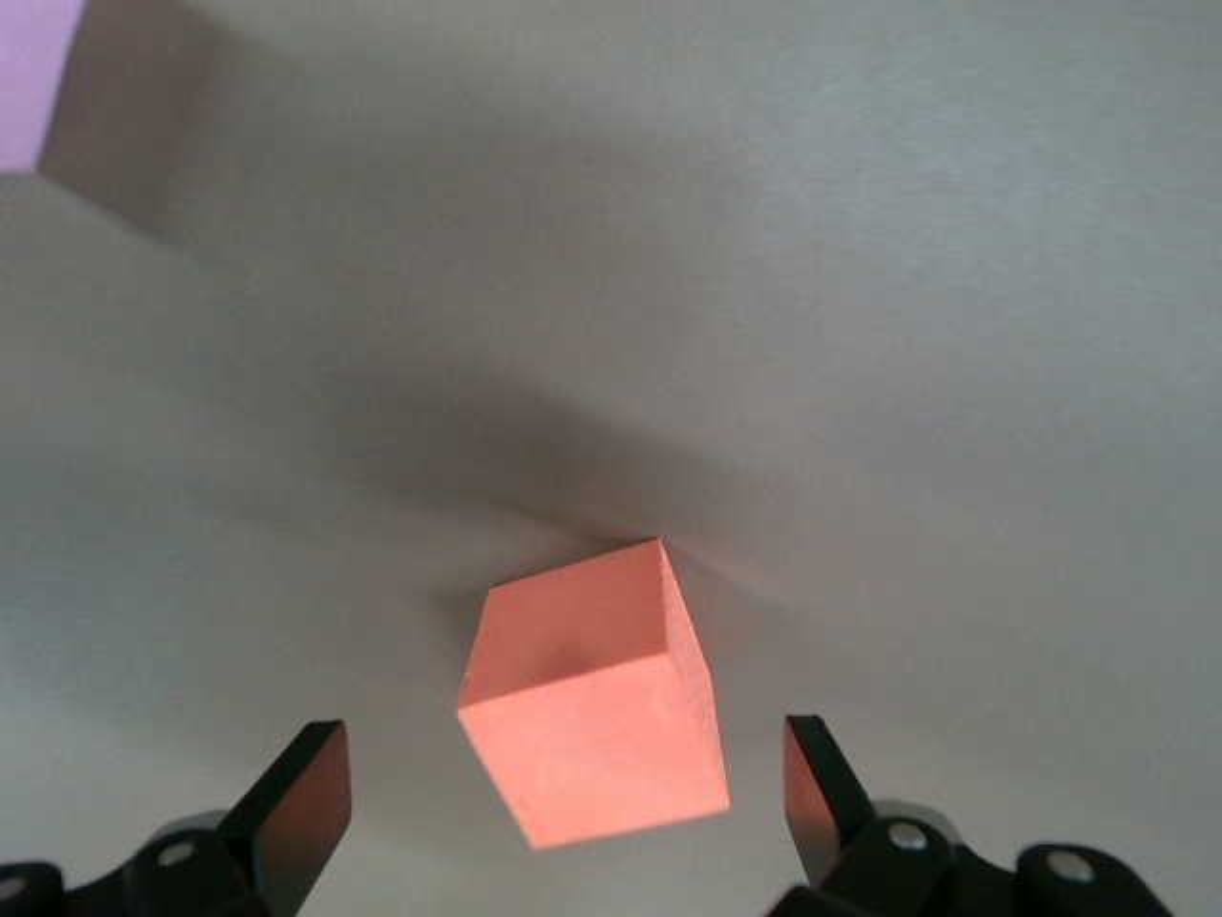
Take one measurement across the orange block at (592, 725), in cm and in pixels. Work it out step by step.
Actual size ≈ 8.2 cm
Endpoints: (546, 571), (624, 831)
Size in the image = √((624 - 546)² + (831 - 571)²) = 271 px
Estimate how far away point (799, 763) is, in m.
0.134
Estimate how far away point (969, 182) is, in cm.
19.7
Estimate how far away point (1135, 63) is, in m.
0.184
